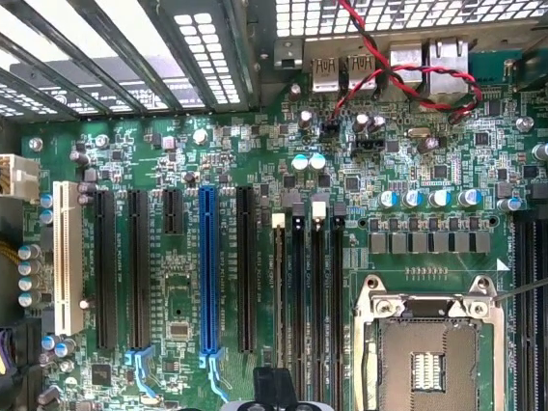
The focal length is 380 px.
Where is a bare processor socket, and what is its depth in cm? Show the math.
Location: (426, 372)
Edge pixels: (353, 356), (504, 356)
Size in pixels = 504 - 353 = 151 px
True size: about 7.7 cm
Distance = focal length * true size / size in pixels = 380 * 7.7 / 151 = 19.4 cm
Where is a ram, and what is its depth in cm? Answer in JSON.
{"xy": [278, 288], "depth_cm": 20.4}
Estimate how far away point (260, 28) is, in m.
0.163
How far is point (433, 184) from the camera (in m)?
0.201
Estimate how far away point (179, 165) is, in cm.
21.8
